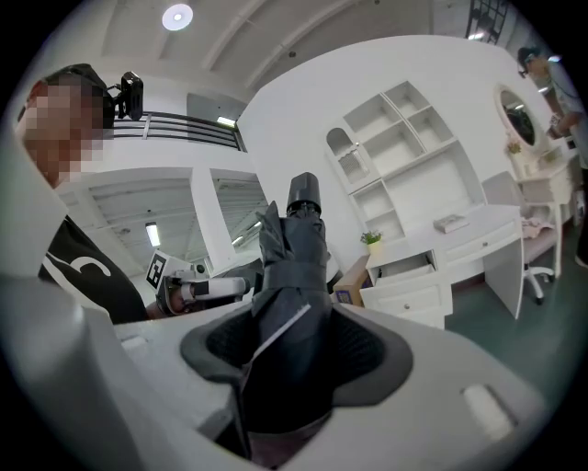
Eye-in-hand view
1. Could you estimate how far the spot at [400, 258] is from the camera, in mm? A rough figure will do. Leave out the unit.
665
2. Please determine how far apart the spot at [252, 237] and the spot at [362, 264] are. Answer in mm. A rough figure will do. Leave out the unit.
5061
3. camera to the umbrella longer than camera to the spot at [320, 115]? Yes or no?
no
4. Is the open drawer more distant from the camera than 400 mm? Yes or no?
yes
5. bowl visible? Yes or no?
no
